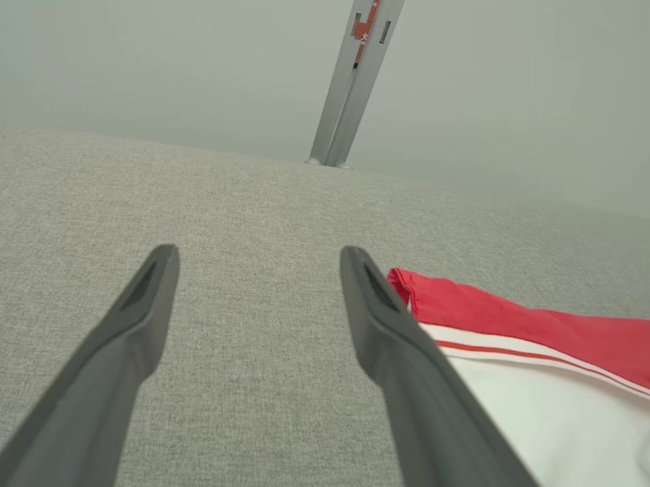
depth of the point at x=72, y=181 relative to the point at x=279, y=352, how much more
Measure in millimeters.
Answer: 71mm.
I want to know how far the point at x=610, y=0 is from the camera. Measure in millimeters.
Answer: 722mm.
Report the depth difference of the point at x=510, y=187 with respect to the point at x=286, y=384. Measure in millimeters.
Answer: The point at x=510, y=187 sits 691mm further back.
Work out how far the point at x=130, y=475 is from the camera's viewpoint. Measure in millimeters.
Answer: The camera is 166mm from the point at x=130, y=475.
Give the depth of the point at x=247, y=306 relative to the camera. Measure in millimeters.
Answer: The point at x=247, y=306 sits about 256mm away.
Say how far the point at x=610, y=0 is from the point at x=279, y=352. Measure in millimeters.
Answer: Around 835mm, point to point.
